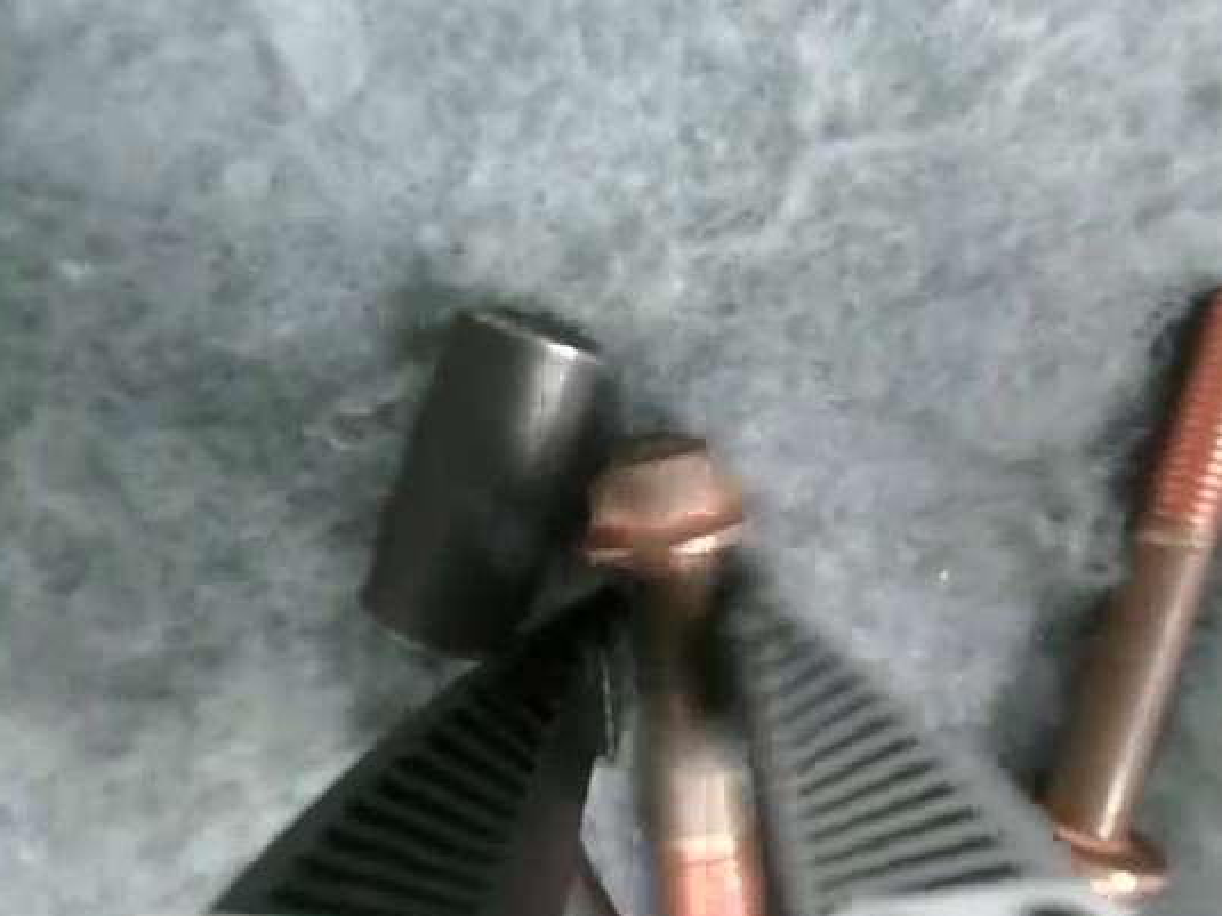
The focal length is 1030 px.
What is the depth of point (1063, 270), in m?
0.11
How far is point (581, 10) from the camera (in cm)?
10.6
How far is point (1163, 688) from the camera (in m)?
0.12
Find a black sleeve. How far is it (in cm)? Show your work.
Position in the image: (489, 483)
Opposite edges: (436, 649), (549, 323)
Size in pixels = sqrt((549 - 436)**2 + (649 - 323)**2) = 345 px
True size ~ 3.5 cm
Depth = focal length * true size / size in pixels = 1030 * 3.5 / 345 = 10.4 cm
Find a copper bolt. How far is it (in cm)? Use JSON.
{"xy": [670, 526], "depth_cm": 10.5}
